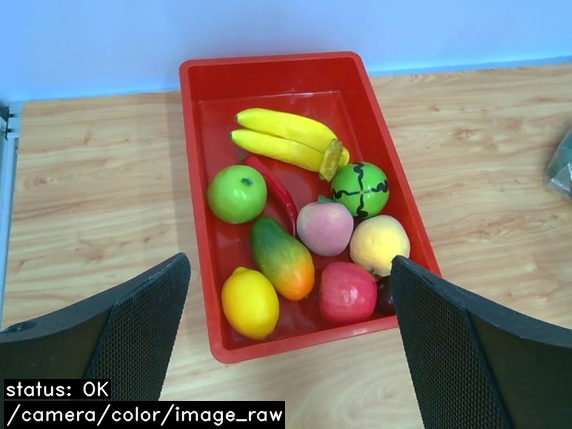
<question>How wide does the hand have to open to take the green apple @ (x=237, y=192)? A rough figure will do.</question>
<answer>77 mm.</answer>
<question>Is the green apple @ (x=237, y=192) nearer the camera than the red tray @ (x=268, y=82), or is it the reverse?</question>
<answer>The green apple.</answer>
